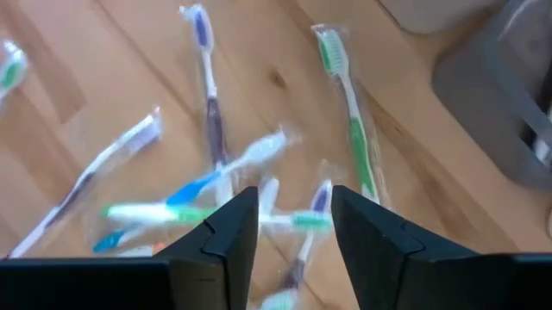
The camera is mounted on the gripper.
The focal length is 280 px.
Question: The spot at 347,202 closer than the spot at 525,55? Write 1 for yes and 0 for no.
Answer: 1

Question: From this vantage point, how far off is the spot at 527,34? [mm] No need to be exact. Just the number.
Answer: 198

Question: Distance of the spot at 291,295 from the lens? [mm] No need to be exact. Just the number.
Answer: 214

